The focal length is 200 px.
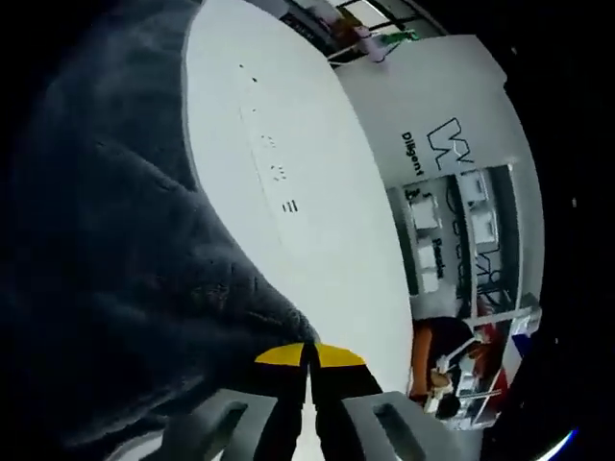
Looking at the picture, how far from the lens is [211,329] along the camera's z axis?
0.114 metres

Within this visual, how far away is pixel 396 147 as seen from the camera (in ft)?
6.506

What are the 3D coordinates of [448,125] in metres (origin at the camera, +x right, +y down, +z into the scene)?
(1.553, -1.368, 1.561)

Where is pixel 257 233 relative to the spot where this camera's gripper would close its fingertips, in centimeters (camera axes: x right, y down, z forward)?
(-5.9, -6.8, 5.5)

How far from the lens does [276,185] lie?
8.49 inches

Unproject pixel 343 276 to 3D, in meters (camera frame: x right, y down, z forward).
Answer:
(0.052, 0.044, 0.305)

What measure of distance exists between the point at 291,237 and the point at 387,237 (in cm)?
44.1

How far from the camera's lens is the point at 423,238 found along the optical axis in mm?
1972

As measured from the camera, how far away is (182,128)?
0.116 m

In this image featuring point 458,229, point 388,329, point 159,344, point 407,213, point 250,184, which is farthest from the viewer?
point 458,229

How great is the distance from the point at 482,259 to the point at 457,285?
0.478m

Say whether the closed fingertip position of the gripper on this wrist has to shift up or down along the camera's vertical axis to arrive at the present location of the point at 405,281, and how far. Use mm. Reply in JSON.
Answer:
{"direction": "down", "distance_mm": 83}

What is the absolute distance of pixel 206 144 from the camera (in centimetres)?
14.7

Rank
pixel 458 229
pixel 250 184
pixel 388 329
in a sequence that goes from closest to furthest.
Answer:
1. pixel 250 184
2. pixel 388 329
3. pixel 458 229

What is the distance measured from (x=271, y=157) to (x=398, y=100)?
242.5cm

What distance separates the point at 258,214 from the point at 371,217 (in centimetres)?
35.3

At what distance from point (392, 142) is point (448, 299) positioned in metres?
1.795

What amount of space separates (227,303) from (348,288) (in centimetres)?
21.8

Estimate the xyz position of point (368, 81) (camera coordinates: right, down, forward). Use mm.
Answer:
(700, -1970, 1722)

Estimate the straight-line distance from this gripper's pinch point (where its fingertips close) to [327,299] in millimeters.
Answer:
131

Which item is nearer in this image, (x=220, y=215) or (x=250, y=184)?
(x=220, y=215)

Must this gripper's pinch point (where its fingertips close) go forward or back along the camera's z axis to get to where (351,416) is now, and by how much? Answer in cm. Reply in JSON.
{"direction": "back", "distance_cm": 7.6}

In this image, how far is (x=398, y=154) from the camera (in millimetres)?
1998

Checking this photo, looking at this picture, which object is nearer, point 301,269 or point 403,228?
point 301,269

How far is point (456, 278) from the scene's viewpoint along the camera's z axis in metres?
2.050

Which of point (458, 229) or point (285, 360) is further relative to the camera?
point (458, 229)

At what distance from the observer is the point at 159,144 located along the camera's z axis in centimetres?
10.0
